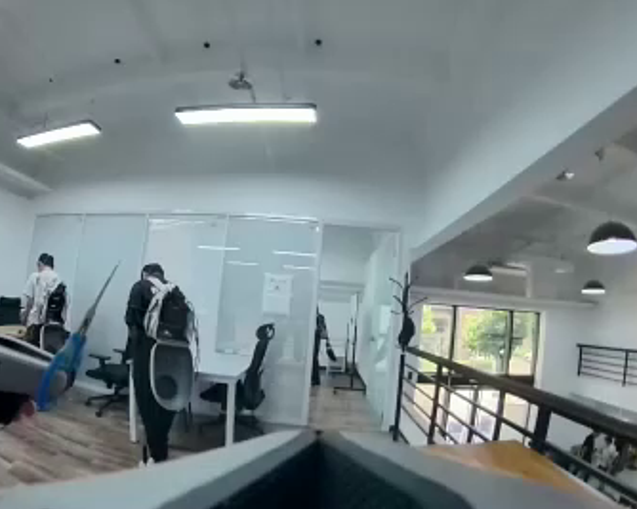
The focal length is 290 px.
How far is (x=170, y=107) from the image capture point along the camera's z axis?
3.091 meters

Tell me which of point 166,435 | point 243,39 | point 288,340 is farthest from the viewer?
point 288,340

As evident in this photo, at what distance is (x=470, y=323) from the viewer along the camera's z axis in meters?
6.149

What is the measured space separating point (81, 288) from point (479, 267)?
603.9cm

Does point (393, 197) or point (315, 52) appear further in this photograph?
point (393, 197)

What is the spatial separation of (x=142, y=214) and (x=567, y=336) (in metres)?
8.979

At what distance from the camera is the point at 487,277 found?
453.4 centimetres

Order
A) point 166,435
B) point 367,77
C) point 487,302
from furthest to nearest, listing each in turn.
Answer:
point 487,302 → point 367,77 → point 166,435

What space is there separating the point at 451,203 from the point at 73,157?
16.002 feet

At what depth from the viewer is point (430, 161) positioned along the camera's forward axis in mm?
2968

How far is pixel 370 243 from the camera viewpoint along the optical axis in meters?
3.586

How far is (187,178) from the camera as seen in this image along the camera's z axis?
3352mm

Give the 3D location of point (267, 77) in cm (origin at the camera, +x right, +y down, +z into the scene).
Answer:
(-50.7, -179.2, 271.0)

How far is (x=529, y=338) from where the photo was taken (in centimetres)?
601.5

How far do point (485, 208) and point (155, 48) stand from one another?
3282 millimetres

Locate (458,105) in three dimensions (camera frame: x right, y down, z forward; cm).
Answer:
(117.5, -130.1, 222.2)

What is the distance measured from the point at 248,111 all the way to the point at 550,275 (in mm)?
5761

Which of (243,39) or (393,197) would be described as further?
(393,197)

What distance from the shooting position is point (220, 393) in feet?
8.126

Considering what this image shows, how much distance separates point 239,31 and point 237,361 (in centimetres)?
307.1

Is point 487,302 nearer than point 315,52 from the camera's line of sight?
No

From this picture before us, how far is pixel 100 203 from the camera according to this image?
328.0cm

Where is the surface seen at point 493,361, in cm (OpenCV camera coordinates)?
(423.5, 249.5, 596.3)
